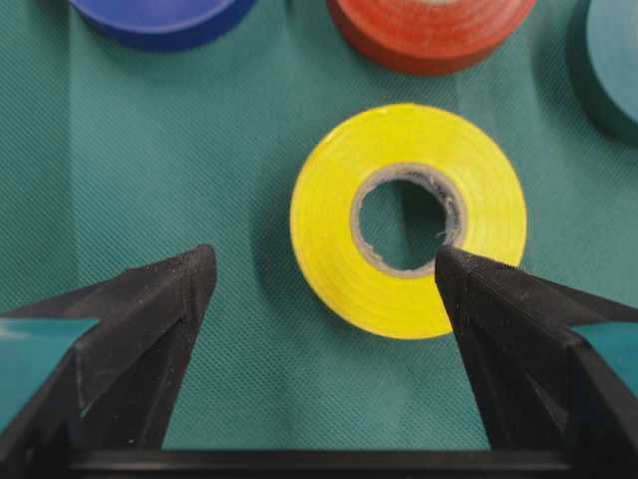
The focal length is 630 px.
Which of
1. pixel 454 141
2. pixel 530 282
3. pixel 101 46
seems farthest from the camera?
pixel 101 46

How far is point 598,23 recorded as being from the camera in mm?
208

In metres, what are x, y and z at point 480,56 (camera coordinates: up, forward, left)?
(0.060, 0.214, -0.058)

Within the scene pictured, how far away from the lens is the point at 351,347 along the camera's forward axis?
21.2cm

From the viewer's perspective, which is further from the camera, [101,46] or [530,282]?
[101,46]

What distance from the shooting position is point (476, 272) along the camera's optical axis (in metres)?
0.14

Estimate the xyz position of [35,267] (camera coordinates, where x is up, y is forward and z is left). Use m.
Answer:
(-0.011, 0.213, 0.092)

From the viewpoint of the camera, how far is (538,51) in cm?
22.4

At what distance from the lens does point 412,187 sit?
0.22 meters

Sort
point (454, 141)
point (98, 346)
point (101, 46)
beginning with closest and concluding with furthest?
point (98, 346), point (454, 141), point (101, 46)

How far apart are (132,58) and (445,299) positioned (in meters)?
0.14

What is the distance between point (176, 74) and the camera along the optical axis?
0.22 m

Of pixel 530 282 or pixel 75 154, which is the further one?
pixel 75 154

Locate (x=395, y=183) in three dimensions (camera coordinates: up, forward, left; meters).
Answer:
(0.018, 0.218, -0.029)

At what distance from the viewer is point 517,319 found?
0.11m

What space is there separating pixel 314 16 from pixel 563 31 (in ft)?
0.29

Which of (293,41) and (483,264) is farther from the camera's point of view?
(293,41)

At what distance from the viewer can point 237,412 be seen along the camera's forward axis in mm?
209

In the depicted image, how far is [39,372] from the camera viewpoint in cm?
9.1

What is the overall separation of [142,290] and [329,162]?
91mm

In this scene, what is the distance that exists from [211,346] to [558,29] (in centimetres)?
16.5

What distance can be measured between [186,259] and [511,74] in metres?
0.14

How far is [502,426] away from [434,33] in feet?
0.43
